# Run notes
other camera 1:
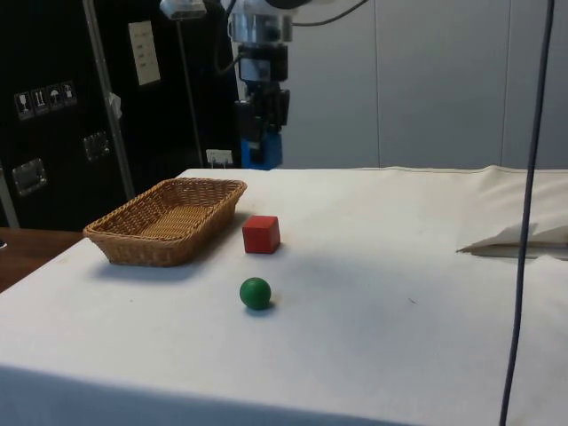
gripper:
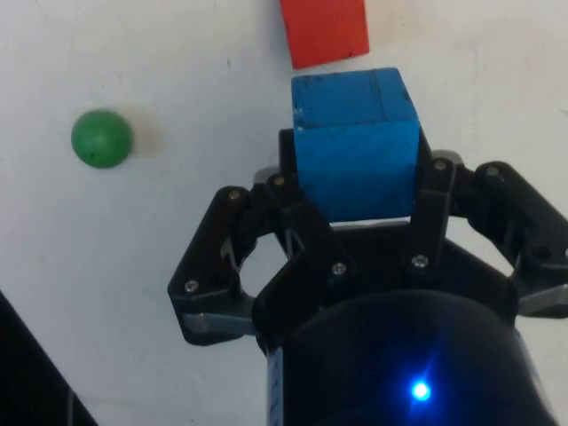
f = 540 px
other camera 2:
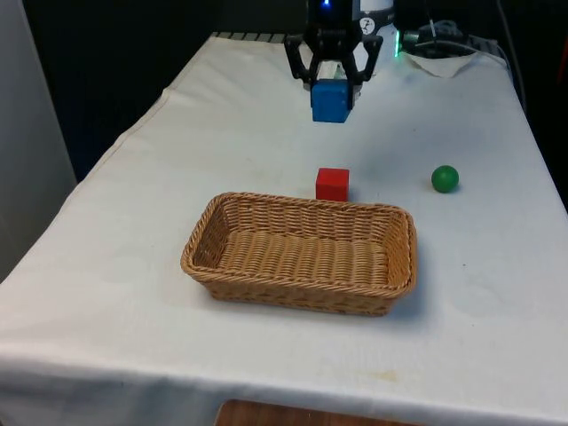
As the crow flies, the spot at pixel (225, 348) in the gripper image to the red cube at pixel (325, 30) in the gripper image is 0.37 meters.
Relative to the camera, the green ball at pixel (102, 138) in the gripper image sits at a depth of 0.39 meters.
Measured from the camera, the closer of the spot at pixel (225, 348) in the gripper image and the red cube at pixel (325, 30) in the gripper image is the red cube at pixel (325, 30) in the gripper image.
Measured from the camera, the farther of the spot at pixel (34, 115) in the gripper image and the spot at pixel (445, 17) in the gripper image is the spot at pixel (34, 115) in the gripper image.
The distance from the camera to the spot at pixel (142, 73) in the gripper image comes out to 0.40 meters.
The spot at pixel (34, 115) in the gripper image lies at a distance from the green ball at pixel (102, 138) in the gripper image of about 0.08 meters.
